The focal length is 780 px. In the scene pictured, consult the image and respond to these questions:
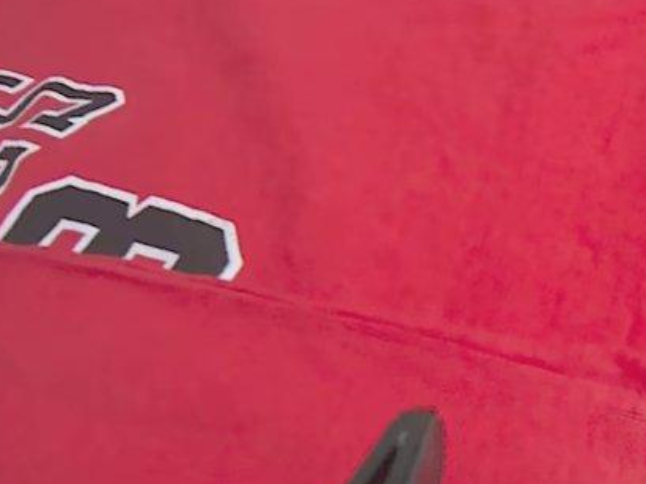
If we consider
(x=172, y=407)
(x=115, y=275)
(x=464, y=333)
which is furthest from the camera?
(x=115, y=275)

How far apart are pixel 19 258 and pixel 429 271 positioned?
12.0 cm

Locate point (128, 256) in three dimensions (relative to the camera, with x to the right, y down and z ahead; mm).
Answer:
(-49, 5, 228)

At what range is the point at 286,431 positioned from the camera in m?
0.17

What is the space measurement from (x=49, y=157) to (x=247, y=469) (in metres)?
0.14

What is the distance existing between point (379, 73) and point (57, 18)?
14.9cm

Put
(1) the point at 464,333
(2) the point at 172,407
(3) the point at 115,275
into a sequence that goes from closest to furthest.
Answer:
(1) the point at 464,333 < (2) the point at 172,407 < (3) the point at 115,275

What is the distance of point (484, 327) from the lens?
0.544ft

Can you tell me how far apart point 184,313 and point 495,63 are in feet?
0.34

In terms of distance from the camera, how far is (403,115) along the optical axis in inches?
8.51

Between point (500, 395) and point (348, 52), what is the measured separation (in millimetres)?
126

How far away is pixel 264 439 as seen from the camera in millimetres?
174

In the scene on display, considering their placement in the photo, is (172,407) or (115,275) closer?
(172,407)

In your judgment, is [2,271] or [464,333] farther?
[2,271]

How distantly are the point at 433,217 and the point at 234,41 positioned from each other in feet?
0.34

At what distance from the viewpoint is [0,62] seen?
0.33m

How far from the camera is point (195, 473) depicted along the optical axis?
0.18m

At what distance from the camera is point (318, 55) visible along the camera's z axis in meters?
0.24

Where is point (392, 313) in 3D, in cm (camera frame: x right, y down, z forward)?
(1.5, 1.6, 17.9)

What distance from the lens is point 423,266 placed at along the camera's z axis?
0.601ft

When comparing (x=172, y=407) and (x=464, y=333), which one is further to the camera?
(x=172, y=407)

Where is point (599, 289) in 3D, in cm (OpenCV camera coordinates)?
(5.7, 0.9, 15.8)

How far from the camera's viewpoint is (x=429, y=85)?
0.22m
